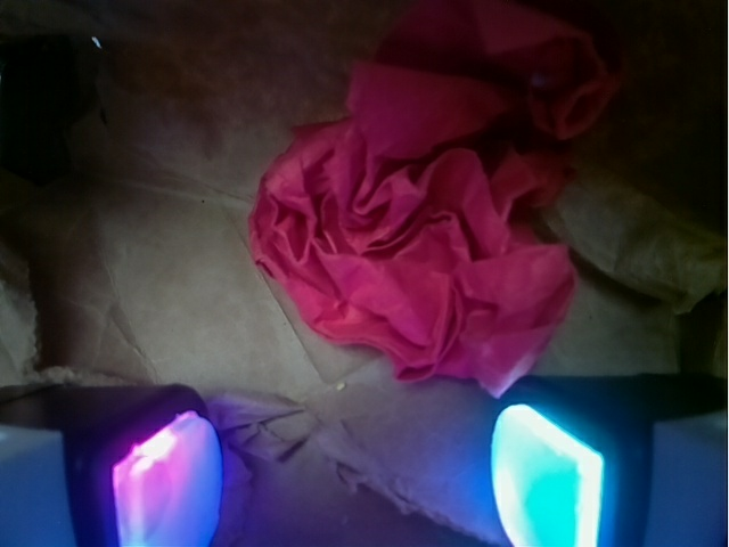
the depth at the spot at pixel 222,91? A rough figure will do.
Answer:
Approx. 85 millimeters.
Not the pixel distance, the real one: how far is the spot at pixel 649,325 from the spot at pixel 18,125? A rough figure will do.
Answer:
Approx. 152 millimeters.
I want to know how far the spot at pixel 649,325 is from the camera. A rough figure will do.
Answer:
Approx. 79 millimeters.
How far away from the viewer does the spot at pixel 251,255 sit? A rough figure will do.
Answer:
Approx. 88 millimeters.
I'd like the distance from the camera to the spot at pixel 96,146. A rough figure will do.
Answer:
Approx. 89 millimeters.
